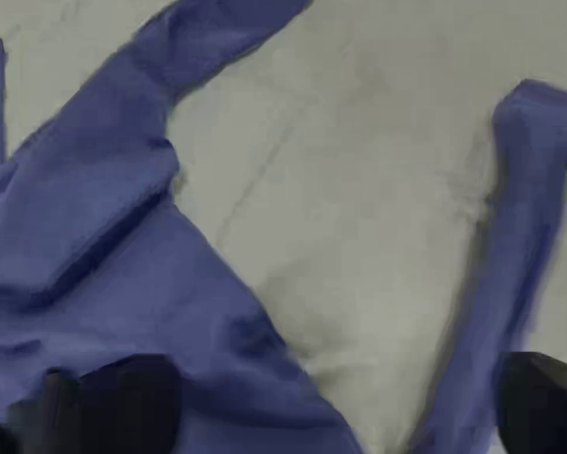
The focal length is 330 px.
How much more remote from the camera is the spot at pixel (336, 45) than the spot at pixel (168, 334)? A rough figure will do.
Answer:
6 cm
